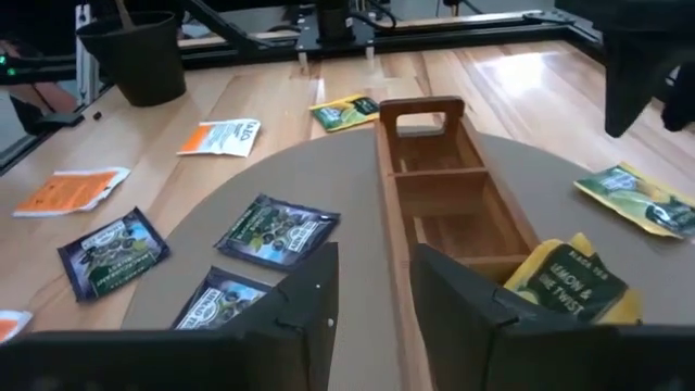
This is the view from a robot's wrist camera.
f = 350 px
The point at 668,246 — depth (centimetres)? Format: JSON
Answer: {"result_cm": 23.6}
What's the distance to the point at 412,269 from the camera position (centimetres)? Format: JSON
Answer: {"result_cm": 10.6}
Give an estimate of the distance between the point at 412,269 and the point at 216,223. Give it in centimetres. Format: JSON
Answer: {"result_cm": 22.1}
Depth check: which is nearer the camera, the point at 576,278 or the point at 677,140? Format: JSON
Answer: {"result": "point at 576,278"}
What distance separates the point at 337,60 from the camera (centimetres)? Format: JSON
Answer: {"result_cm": 55.6}
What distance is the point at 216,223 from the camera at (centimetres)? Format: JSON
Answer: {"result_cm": 28.8}
